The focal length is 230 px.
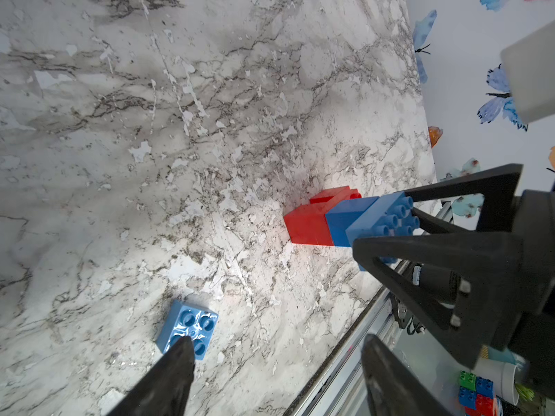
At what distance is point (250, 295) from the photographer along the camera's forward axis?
228 millimetres

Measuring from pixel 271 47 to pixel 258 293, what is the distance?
251 mm

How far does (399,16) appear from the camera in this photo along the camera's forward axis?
0.50m

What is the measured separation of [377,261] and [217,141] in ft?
0.53

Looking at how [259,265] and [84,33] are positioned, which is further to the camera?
[259,265]

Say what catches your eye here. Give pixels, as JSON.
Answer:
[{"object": "half-built giraffe", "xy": [349, 218]}]

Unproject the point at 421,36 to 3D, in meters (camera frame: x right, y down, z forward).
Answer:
(0.367, -0.409, 0.609)

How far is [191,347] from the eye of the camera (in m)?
0.09

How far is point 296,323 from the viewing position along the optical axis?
0.26m

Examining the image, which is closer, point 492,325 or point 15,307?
point 492,325

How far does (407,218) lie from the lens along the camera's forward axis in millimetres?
157

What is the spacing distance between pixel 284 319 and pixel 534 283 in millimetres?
207

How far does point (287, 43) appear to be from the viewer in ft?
0.92

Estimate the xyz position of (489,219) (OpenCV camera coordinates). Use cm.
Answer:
(12.9, 0.6, 14.4)

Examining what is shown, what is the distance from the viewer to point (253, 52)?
0.808ft

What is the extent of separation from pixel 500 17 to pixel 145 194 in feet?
2.52

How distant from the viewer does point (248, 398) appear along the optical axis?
220 mm

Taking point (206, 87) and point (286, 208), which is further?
point (286, 208)
